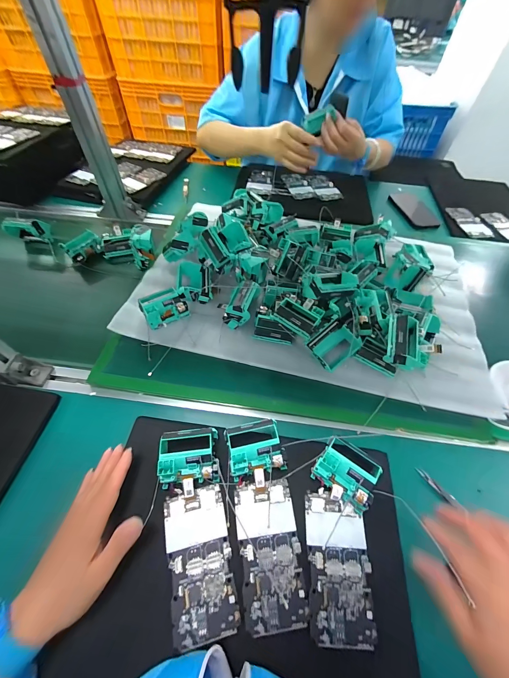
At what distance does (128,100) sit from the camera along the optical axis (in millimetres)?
1210

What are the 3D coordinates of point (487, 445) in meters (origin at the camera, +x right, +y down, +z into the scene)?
(0.336, 0.154, 0.392)

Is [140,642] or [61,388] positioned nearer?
[140,642]

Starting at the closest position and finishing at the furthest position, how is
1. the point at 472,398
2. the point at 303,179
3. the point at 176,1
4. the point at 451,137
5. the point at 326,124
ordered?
1. the point at 472,398
2. the point at 326,124
3. the point at 303,179
4. the point at 176,1
5. the point at 451,137

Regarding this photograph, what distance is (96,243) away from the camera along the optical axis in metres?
0.575

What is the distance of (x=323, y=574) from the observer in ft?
0.945

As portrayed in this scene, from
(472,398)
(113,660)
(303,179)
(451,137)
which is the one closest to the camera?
(113,660)

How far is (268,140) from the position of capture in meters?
0.606

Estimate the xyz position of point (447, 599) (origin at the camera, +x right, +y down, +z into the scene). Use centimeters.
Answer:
(16.7, 22.5, 23.5)

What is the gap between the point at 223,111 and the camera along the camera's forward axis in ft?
2.369

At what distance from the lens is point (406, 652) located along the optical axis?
26.8 centimetres

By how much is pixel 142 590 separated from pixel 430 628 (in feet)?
0.949

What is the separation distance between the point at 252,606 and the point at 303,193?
2.663 feet

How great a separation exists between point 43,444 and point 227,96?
88.4 cm

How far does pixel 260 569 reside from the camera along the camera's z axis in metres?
0.288

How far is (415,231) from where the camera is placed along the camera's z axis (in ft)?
2.249

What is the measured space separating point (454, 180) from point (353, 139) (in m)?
0.482

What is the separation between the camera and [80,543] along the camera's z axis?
0.263m

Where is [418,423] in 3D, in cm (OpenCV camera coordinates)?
(25.7, 13.3, 42.6)

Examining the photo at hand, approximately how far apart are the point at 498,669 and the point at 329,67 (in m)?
1.075

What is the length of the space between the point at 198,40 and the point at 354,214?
3.221 feet

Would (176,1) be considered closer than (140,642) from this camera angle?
No

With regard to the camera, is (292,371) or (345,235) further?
(345,235)
